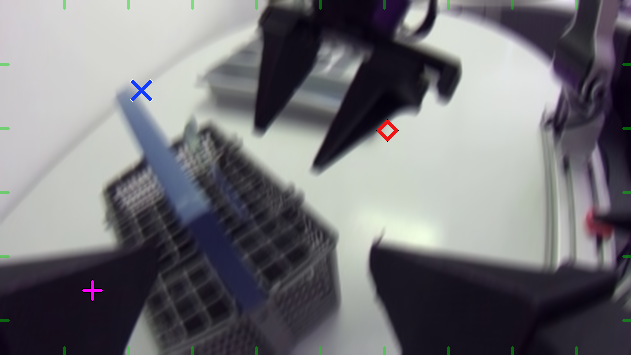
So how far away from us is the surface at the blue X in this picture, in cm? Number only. 74
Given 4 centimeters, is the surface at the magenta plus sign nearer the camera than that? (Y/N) N
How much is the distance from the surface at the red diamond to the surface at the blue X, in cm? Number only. 62
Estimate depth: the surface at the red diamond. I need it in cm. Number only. 49
